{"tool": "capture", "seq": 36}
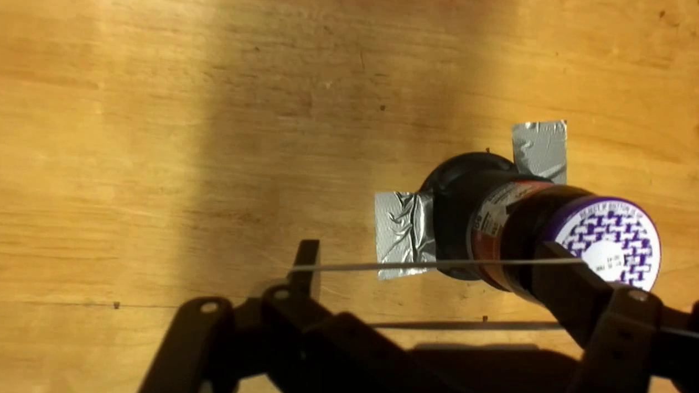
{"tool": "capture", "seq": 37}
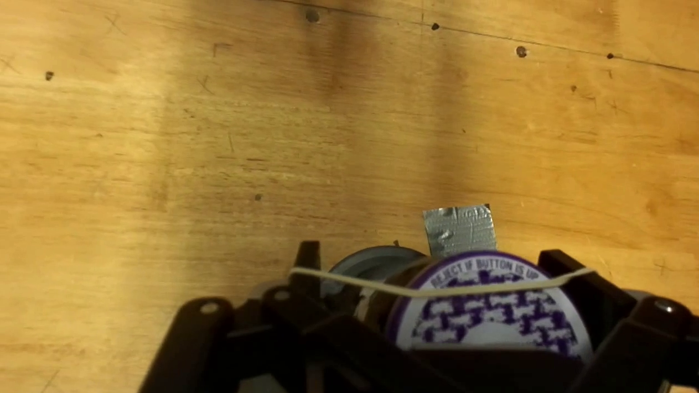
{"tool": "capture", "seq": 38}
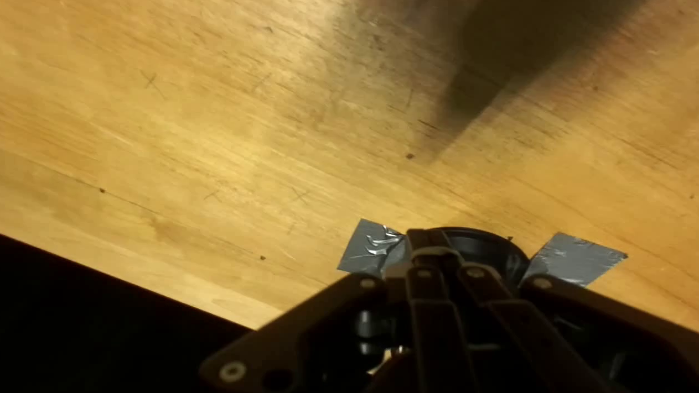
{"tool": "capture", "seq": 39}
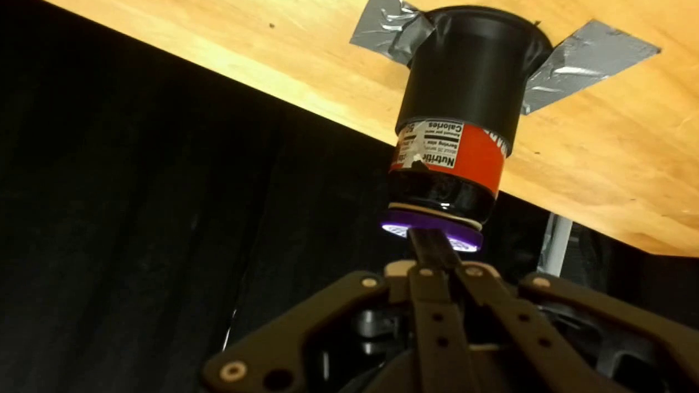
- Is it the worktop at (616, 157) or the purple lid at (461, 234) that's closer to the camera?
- The purple lid
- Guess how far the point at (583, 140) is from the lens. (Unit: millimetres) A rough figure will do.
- 384 mm
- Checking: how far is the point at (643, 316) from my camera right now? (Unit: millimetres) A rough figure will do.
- 104 mm
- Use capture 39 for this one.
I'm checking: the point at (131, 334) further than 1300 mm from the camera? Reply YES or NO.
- NO
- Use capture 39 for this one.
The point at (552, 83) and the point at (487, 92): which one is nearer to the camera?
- The point at (487, 92)
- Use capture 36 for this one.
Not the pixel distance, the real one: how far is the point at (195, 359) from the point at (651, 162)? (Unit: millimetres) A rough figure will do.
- 401 mm
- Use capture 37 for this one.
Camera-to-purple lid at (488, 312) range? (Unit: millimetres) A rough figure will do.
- 126 mm
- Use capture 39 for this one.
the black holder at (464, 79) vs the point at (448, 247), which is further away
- The black holder at (464, 79)
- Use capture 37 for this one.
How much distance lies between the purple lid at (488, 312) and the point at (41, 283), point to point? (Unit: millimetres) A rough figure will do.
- 233 mm
